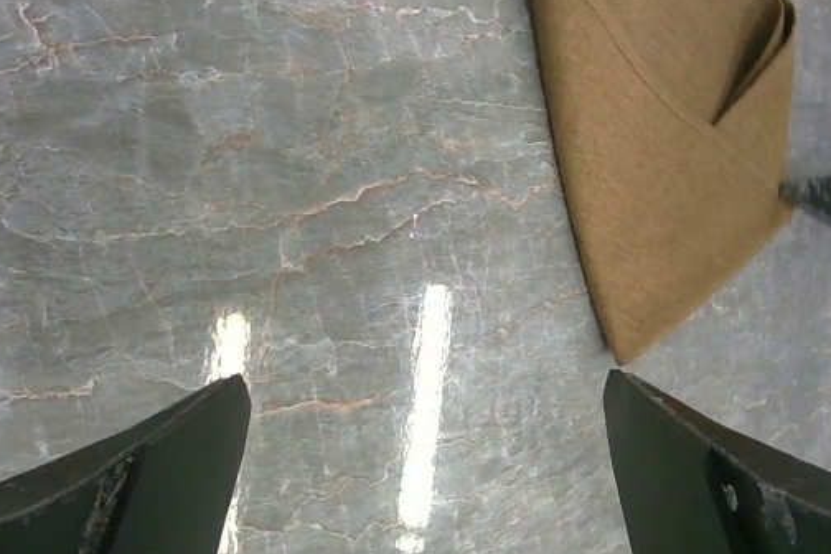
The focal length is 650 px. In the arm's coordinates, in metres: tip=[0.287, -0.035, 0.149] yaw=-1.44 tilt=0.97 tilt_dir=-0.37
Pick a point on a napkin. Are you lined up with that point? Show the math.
Napkin: pixel (661, 127)
Going straight down, the gripper lands at: (229, 335)
Gap right in the picture ≈ 0.278 m
Gap up in the picture ≈ 0.116 m
Picture right, in the arm's axes = (cos(yaw), sin(yaw)) = (cos(-1.44), sin(-1.44)) = (0.130, -0.991)
Picture up, in the arm's axes = (-sin(yaw), cos(yaw)) = (0.991, 0.130)
Move = gap right × picture right + gap up × picture up = 0.278 × (0.130, -0.991) + 0.116 × (0.991, 0.130) = (0.151, -0.260) m
New position = tip + move = (0.287, -0.035) + (0.151, -0.260) = (0.438, -0.295) m
Length of the move = √(0.151² + (-0.260)²) = 0.301 m
Lined up (within 0.02 m)? 0.301 ≥ 0.02, so no
